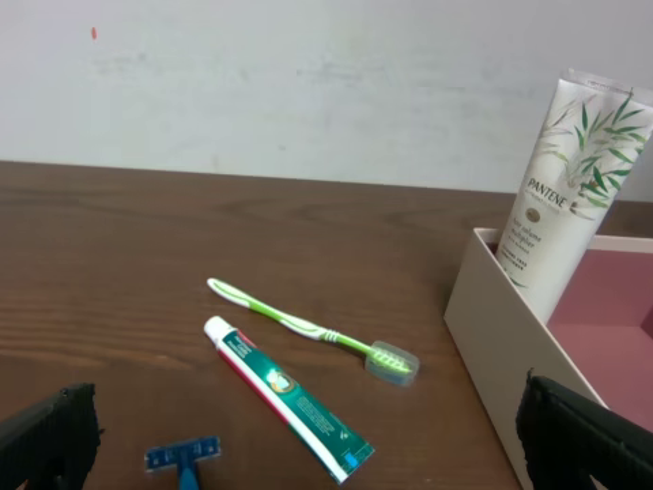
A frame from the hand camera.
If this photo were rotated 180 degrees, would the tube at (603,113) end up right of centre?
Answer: no
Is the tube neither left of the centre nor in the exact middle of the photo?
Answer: yes
